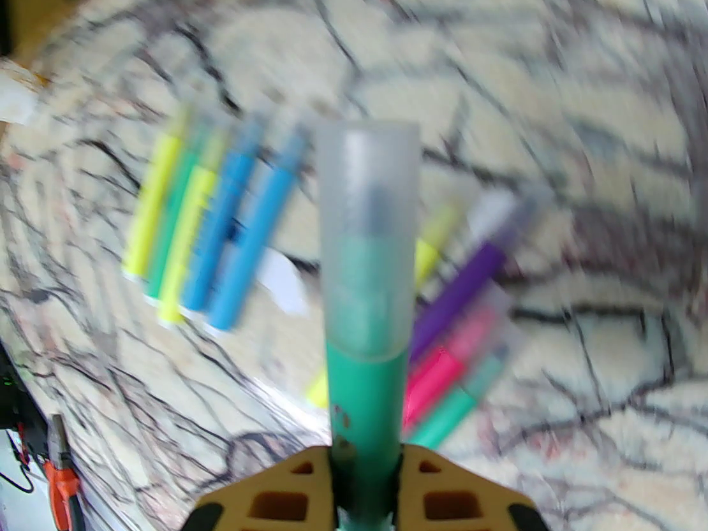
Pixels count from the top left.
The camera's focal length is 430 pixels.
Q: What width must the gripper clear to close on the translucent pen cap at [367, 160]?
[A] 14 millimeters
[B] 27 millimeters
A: [A]
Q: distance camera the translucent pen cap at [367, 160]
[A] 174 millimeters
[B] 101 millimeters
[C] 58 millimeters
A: [C]
